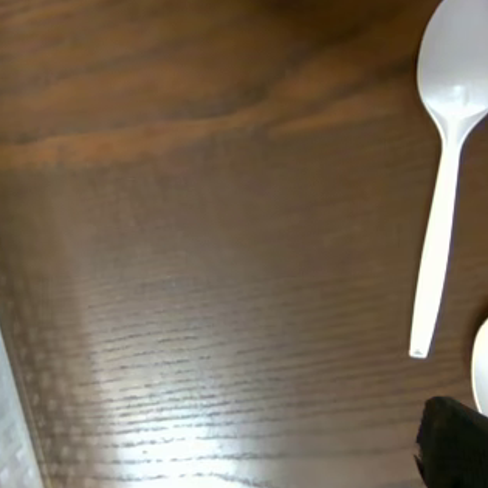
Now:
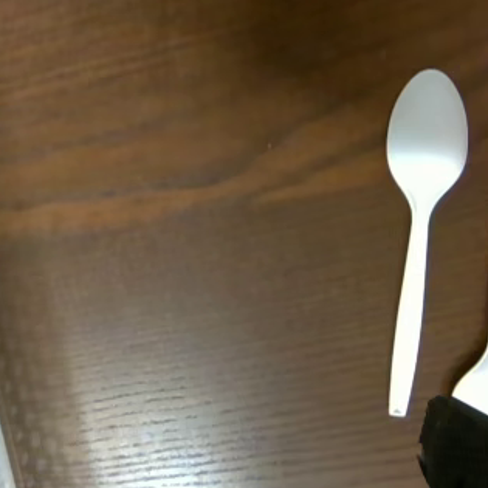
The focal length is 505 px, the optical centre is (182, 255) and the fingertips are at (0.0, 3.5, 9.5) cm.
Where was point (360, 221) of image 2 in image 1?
[386, 152]
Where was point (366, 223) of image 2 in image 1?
[392, 154]
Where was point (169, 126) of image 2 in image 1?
[181, 51]
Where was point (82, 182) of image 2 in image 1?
[90, 112]
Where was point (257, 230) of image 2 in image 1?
[276, 162]
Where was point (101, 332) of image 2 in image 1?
[111, 270]
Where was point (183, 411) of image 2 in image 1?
[196, 352]
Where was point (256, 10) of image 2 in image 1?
out of view
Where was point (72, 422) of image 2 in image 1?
[82, 362]
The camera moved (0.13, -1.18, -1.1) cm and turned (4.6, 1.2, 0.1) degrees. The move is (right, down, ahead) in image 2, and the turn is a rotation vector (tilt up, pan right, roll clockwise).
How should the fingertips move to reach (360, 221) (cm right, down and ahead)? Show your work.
Same point in image 1: (386, 152)
Lens distortion: small
Without the rotation = (386, 152) rotated by (-4.6, -1.2, -0.1) degrees = (371, 194)
Shift in y = 194 - 221 = -27 px
Pixels from centre = 194 - 255 = -61 px
Depth = (focal length × move down - pixels from centre × move ahead) / shift = (505 × (-1.18) - (-61) × (-1.1)) / (-27) = (-595.9 - 67.1) / (-27) = -663 / (-27) = 24.6 cm
Right of the camera = (x - centre x) × depth / focal length = (360 - 182) × 24.6 / 505 = 8.7 cm
Down from the camera = (y - centre y) × depth / focal length = (221 - 255) × 24.6 / 505 = -1.7 cm
From the fingertips = (right, down, depth) - fingertips = (8.7, -1.7, 24.6) - (0.0, 3.5, 9.5) = (8.7, -5.2, 15.1) cm
Between the fingers? no
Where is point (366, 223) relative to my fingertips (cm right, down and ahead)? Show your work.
Same point in image 1: (392, 154)
Lens distortion: small
Without the rotation = (392, 154) rotated by (-4.6, -1.2, -0.1) degrees = (377, 196)
Shift in y = 196 - 223 = -27 px
Pixels from centre = 196 - 255 = -59 px
Depth = (focal length × move down - pixels from centre × move ahead) / shift = (505 × (-1.18) - (-59) × (-1.1)) / (-27) = (-595.9 - 64.9) / (-27) = -660.8 / (-27) = 24.5 cm
Right of the camera = (x - centre x) × depth / focal length = (366 - 182) × 24.5 / 505 = 8.9 cm
Down from the camera = (y - centre y) × depth / focal length = (223 - 255) × 24.5 / 505 = -1.6 cm
From the fingertips = (right, down, depth) - fingertips = (8.9, -1.6, 24.5) - (0.0, 3.5, 9.5) = (8.9, -5.1, 15.0) cm
Between the fingers? no
